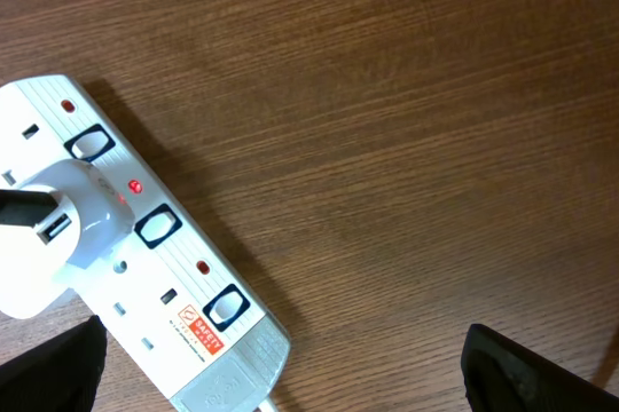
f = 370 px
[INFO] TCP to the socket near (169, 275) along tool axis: 82 mm.
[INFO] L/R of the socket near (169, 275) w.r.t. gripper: Left.
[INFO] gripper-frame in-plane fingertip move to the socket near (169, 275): Left: 58 mm, down: 38 mm.
